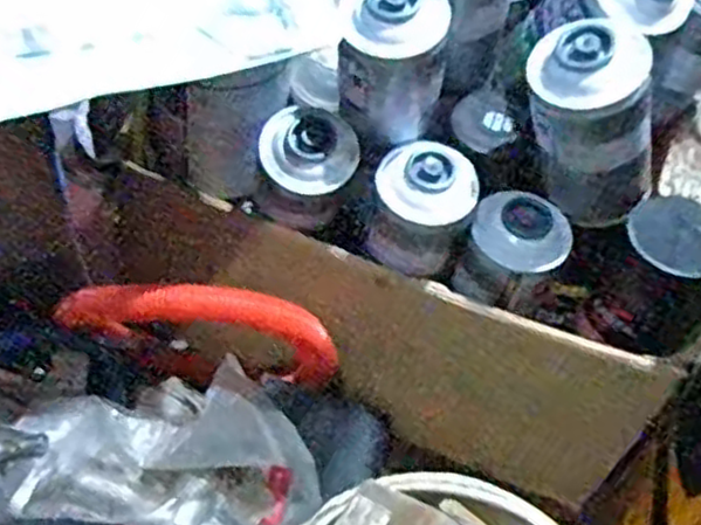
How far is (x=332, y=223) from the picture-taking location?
562 mm

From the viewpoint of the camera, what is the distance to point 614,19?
0.475 m

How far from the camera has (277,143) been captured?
0.520 meters

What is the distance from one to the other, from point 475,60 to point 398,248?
0.129 m

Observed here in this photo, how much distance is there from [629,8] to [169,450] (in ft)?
1.233

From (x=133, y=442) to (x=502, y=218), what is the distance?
277 millimetres

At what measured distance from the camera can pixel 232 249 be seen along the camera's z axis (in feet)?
1.954

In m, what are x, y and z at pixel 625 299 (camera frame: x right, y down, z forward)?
(0.176, 0.024, 0.567)

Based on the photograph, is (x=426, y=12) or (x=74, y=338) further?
(x=74, y=338)

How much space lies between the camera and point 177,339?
612mm

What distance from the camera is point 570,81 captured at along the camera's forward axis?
18.33 inches

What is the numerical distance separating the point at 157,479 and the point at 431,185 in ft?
0.911

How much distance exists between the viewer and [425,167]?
0.518 metres

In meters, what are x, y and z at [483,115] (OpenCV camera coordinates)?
(0.086, -0.098, 0.565)

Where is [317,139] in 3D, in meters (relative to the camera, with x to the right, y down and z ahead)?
(-0.022, -0.077, 0.524)

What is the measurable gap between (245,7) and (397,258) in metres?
0.206

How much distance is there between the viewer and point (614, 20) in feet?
1.560

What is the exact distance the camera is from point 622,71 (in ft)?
1.518

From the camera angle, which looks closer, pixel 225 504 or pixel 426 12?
pixel 426 12

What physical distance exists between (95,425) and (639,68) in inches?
15.29
